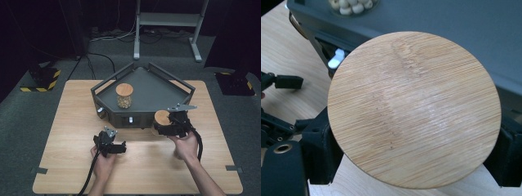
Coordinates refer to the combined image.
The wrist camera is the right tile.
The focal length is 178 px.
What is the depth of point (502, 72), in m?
0.15
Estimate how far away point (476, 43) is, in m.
0.17
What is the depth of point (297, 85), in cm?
30.3
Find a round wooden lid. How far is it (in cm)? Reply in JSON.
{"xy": [414, 109], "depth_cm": 5.9}
